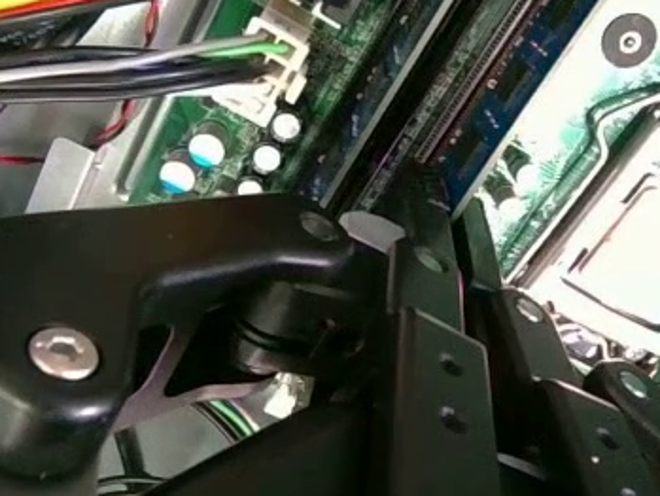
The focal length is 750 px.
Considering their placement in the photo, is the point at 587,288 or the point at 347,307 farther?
the point at 587,288

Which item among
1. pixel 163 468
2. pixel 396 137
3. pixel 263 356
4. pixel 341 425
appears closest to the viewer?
pixel 341 425

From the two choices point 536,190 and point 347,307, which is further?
point 536,190

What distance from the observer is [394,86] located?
141 mm

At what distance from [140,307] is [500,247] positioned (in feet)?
0.381

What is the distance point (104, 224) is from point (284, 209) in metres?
0.030

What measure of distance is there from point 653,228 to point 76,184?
14.0 cm

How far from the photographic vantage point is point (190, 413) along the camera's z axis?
0.735 feet

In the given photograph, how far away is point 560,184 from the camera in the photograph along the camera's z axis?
174 millimetres

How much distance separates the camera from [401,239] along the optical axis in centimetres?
12.7

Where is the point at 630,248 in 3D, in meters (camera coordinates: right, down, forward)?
(0.073, 0.000, 0.178)

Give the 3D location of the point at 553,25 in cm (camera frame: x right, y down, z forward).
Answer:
(4.5, -4.5, 14.9)

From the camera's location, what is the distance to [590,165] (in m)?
0.172

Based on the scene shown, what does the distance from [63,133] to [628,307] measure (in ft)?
0.486

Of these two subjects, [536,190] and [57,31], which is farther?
[536,190]

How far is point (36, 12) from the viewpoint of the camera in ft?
0.363

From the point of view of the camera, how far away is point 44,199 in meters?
0.189

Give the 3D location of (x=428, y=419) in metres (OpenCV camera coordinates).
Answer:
(0.011, 0.019, 0.083)

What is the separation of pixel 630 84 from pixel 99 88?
0.112 metres

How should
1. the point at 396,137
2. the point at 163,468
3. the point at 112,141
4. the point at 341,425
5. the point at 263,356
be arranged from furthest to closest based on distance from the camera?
the point at 163,468 → the point at 112,141 → the point at 396,137 → the point at 263,356 → the point at 341,425

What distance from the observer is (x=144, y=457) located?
0.781ft

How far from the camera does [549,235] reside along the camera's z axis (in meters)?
0.180

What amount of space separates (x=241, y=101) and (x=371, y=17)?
0.036 m
